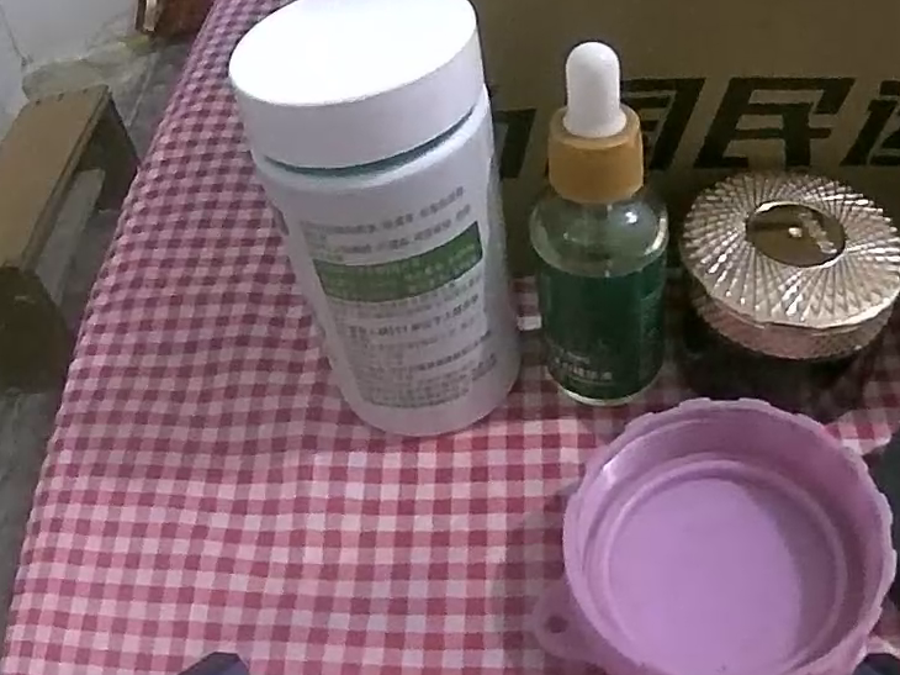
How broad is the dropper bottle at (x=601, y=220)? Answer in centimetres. Approximately 3.2 centimeters.
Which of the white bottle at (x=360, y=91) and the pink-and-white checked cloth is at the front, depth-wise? The white bottle.
